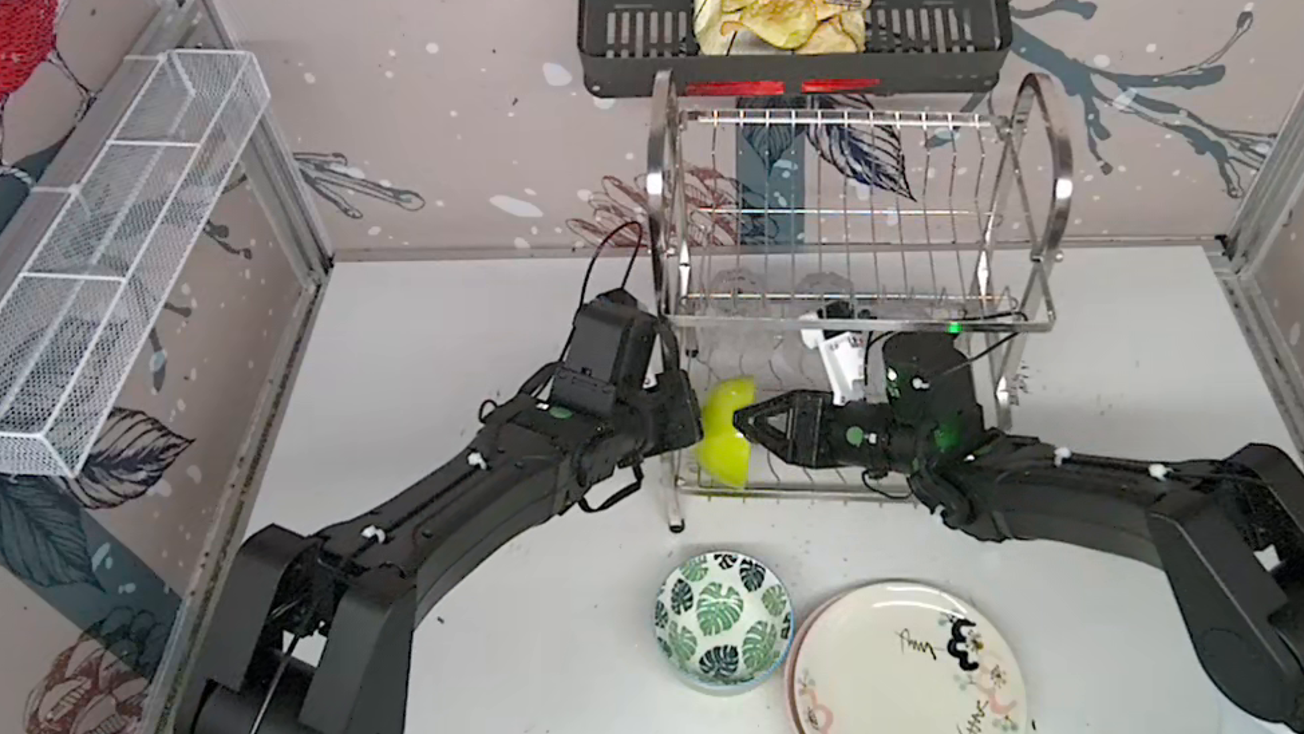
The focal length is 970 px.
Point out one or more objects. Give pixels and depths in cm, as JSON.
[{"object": "white painted ceramic plate", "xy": [908, 697], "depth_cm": 84.5}, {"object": "pink plate", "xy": [794, 717], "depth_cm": 82.5}, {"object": "white wire mesh shelf", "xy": [32, 393], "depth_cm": 70.8}]
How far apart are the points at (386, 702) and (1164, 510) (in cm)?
42.4
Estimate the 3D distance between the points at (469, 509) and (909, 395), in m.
0.362
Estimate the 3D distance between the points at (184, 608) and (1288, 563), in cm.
98.3
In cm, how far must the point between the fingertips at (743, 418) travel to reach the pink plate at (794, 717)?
26.4
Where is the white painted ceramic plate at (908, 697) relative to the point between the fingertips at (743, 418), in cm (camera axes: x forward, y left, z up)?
-6.8, -14.2, -23.6
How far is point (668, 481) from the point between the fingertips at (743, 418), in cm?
9.5
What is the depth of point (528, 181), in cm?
120.8
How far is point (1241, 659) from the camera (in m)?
0.518
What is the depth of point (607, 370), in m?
0.713
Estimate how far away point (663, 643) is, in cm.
83.4
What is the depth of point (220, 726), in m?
0.469
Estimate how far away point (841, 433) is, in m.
0.832
